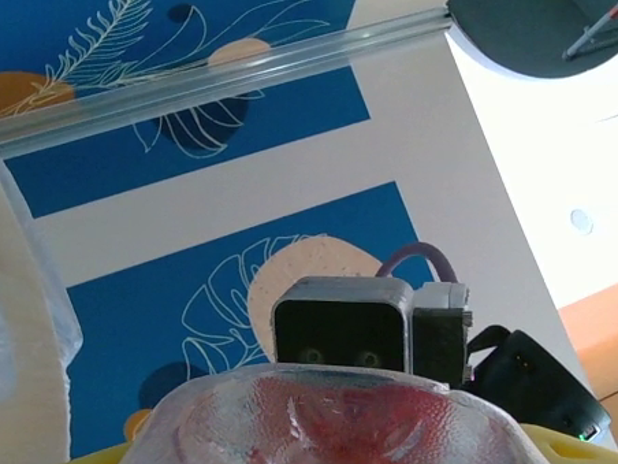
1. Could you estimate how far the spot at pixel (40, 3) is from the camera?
About 0.597 meters.
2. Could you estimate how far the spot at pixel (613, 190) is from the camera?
About 2.042 meters.
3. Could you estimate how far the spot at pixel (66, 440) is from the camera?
About 0.292 meters.
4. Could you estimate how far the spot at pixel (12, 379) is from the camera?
About 0.313 meters.
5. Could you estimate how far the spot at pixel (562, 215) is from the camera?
About 2.299 meters.
